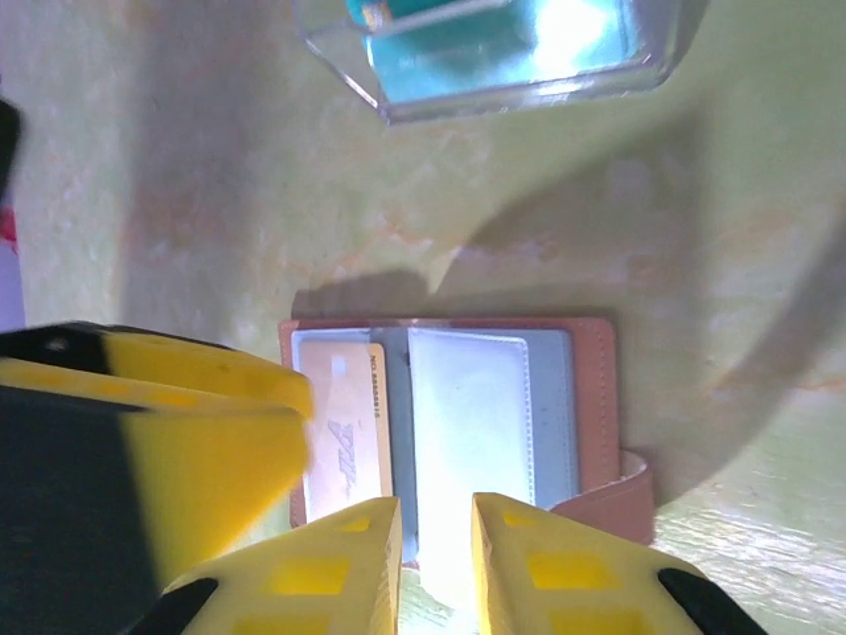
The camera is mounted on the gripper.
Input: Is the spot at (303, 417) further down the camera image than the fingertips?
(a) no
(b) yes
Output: (a)
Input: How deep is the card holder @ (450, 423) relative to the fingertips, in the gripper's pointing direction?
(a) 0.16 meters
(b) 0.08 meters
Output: (b)
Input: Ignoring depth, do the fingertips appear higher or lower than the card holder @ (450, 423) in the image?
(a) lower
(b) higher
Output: (a)
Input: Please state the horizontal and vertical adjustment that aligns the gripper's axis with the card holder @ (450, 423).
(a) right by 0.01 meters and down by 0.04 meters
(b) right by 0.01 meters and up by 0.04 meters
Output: (a)
